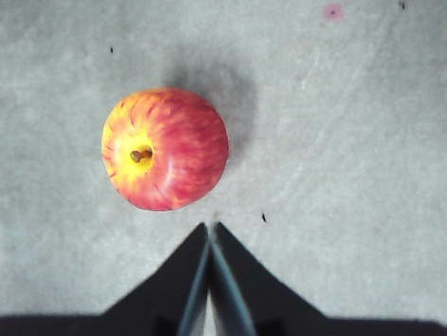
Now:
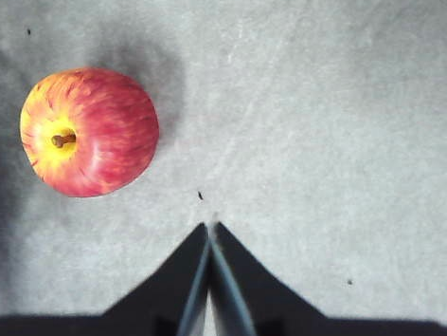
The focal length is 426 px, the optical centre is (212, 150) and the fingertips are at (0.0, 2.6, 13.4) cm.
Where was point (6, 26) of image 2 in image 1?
[91, 43]
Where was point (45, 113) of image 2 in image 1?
[127, 129]
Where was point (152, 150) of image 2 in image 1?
[222, 170]
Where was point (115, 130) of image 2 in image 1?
[190, 149]
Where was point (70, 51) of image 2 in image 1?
[148, 70]
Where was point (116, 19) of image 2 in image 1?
[194, 42]
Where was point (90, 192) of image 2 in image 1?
[161, 206]
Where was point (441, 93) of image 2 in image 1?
out of view
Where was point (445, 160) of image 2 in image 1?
out of view
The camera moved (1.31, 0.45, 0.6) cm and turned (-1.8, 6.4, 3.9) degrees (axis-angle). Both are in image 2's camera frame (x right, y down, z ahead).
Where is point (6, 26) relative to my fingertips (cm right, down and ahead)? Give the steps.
In image 1: (91, 43)
Lens distortion: small
With the camera's turn undone = (91, 43) rotated by (1.8, -6.4, -3.9) degrees = (28, 35)
Disparity in x = 28 - 6 = 22 px
Pixels from centre = 28 - 212 = -184 px
Depth = (focal length × move right - pixels from centre × move ahead) / disparity = (426 × 1.31 - (-184) × 0.6) / 22 = (558.06 - (-110.4)) / 22 = 668.46 / 22 = 30.4 cm
Right of the camera = (x - centre x) × depth / focal length = (6 - 212) × 30.4 / 426 = -14.7 cm
Down from the camera = (y - centre y) × depth / focal length = (26 - 150) × 30.4 / 426 = -8.8 cm
Offset = (right, down, depth) - fingertips = (-14.7, -8.8, 30.4) - (0.0, 2.6, 13.4) = (-14.7, -11.4, 17.0) cm
Between the fingers? no
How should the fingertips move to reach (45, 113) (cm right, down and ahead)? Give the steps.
In image 1: (127, 129)
Lens distortion: small
With the camera's turn undone = (127, 129) rotated by (1.8, -6.4, -3.9) degrees = (74, 122)
Disparity in x = 74 - 45 = 29 px
Pixels from centre = 74 - 212 = -138 px
Depth = (focal length × move right - pixels from centre × move ahead) / disparity = (426 × 1.31 - (-138) × 0.6) / 29 = (558.06 - (-82.8)) / 29 = 640.86 / 29 = 22.1 cm
Right of the camera = (x - centre x) × depth / focal length = (45 - 212) × 22.1 / 426 = -8.7 cm
Down from the camera = (y - centre y) × depth / focal length = (113 - 150) × 22.1 / 426 = -1.9 cm
Offset = (right, down, depth) - fingertips = (-8.7, -1.9, 22.1) - (0.0, 2.6, 13.4) = (-8.7, -4.5, 8.7) cm
Between the fingers? no
